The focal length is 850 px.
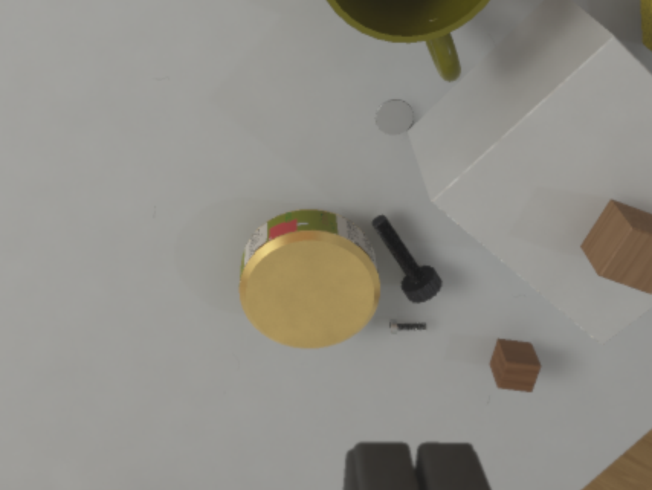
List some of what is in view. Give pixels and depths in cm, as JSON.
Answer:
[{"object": "can", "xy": [309, 280], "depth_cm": 50.4}, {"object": "box", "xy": [574, 154], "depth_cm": 41.0}, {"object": "block", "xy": [631, 246], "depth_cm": 40.3}, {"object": "coin", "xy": [394, 116], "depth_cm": 48.9}, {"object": "bolt", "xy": [416, 275], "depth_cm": 52.9}]

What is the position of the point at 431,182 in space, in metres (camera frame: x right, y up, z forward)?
(0.053, 0.032, 0.432)

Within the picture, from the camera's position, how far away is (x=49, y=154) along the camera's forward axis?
493 mm

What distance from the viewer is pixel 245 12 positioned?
45.5 centimetres

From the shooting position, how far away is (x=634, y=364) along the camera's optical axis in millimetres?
591

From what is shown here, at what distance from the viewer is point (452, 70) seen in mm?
391

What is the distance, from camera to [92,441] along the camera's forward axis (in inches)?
24.00

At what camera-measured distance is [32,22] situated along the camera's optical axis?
45.2 centimetres

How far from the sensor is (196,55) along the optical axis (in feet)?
1.530

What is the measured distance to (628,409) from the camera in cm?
61.1
